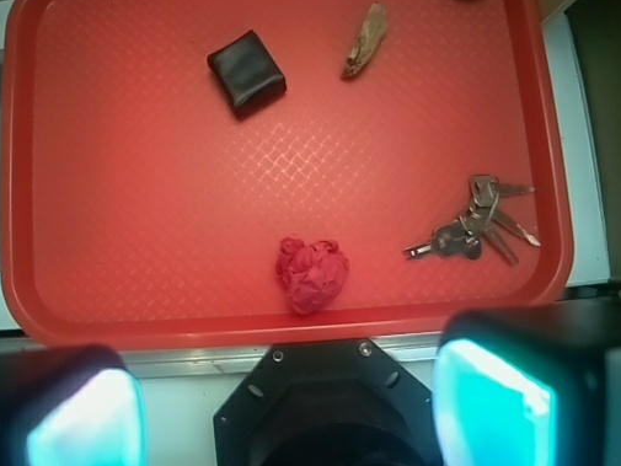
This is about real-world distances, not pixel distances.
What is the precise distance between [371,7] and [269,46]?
0.268ft

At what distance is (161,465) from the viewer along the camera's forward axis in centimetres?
28.4

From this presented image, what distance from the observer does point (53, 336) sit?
0.274 metres

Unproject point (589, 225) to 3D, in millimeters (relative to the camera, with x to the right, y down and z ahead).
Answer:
(221, -6, 318)

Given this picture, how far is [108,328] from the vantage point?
283 millimetres

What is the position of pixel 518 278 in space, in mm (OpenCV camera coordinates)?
(158, 35, 309)

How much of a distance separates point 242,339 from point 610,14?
36.3cm

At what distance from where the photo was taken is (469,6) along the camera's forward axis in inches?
12.73

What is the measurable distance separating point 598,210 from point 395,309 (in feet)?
0.608

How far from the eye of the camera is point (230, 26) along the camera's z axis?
12.16 inches

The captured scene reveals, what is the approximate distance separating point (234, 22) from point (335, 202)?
6.39 inches

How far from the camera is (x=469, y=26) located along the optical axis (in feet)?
1.056

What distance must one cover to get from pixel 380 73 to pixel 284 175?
0.110 meters

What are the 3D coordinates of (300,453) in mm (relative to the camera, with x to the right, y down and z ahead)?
(-4, 105, 192)

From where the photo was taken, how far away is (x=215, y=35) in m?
0.308

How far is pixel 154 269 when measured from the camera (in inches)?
11.50

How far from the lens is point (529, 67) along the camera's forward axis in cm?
31.2

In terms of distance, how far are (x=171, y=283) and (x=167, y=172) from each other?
8.2 cm
